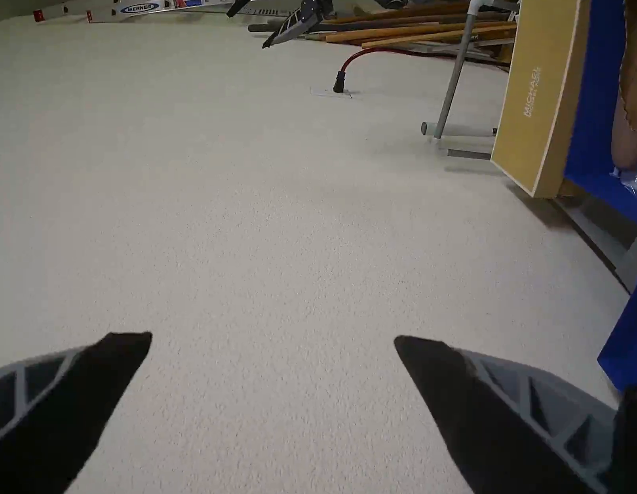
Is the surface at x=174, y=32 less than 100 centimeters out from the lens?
nope

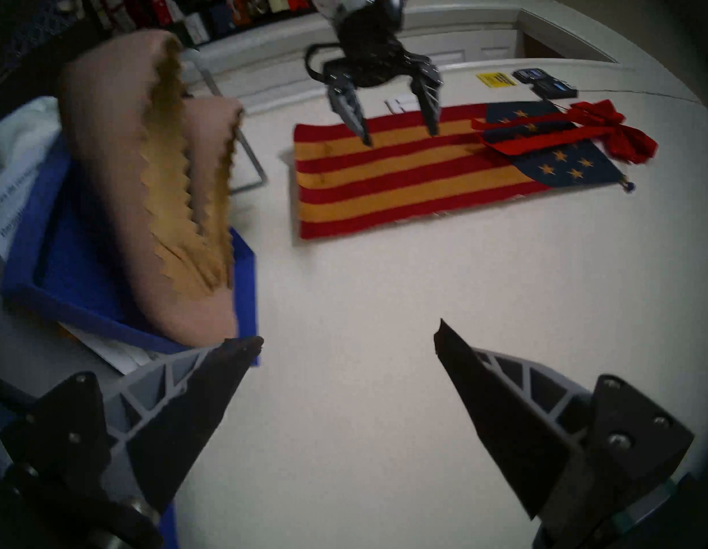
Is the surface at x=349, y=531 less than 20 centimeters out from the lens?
nope

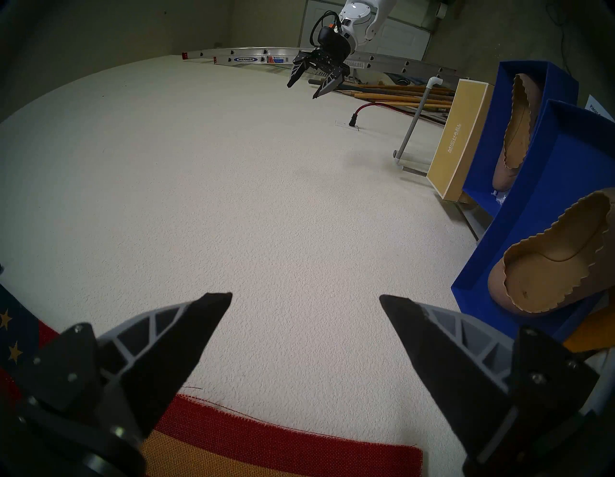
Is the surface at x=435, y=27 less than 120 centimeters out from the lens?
nope

